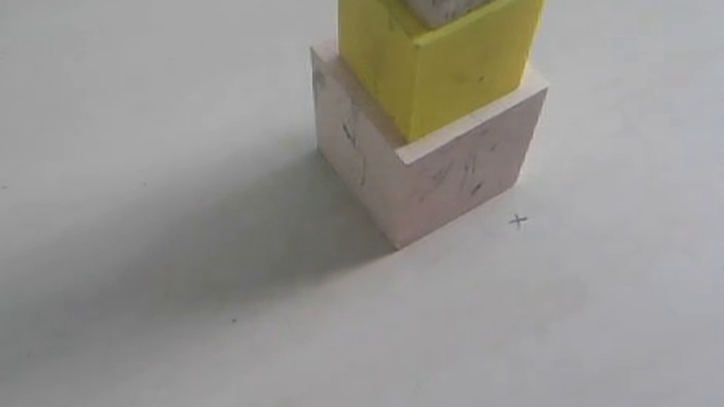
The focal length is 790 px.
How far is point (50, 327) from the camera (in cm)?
39.6
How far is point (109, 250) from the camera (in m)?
0.415
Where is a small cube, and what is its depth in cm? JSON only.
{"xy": [428, 77], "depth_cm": 31.0}
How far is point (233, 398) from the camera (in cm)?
37.6
